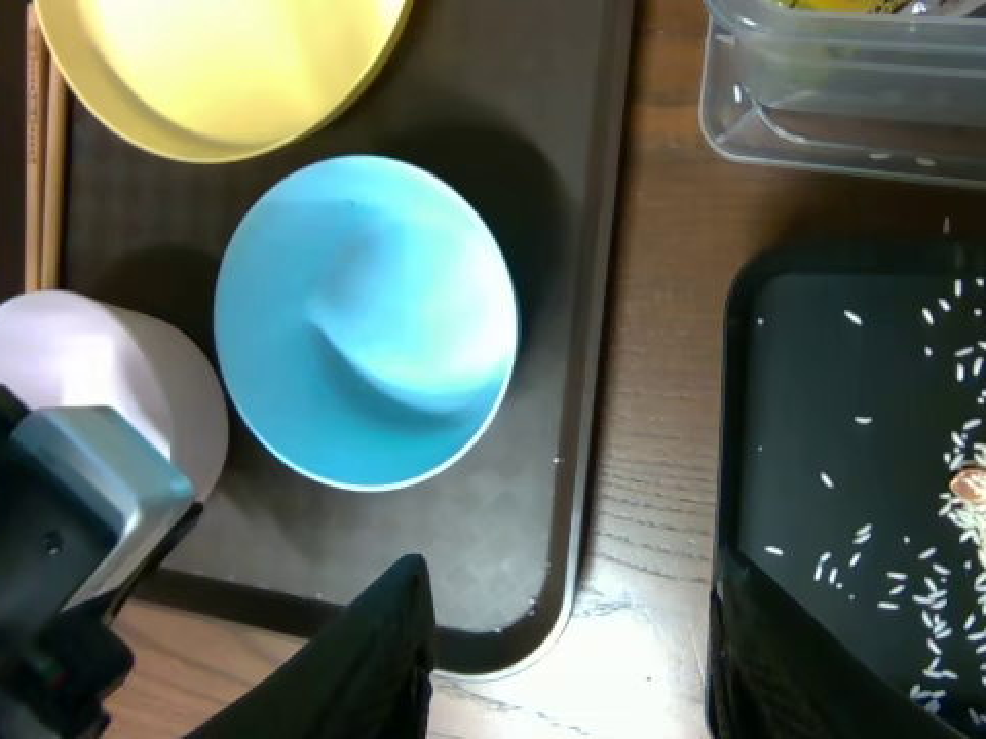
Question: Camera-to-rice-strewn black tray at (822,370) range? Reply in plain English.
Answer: From the viewpoint of this photo, the rice-strewn black tray at (822,370) is 9.8 in away.

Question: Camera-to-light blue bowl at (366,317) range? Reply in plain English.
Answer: From the viewpoint of this photo, the light blue bowl at (366,317) is 11.2 in away.

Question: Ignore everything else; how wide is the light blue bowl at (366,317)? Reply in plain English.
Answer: To fit around the light blue bowl at (366,317), the fingers should spread 4.5 in.

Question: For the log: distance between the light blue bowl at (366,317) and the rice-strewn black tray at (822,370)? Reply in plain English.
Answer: The real-world distance between the light blue bowl at (366,317) and the rice-strewn black tray at (822,370) is approximately 7.3 in.

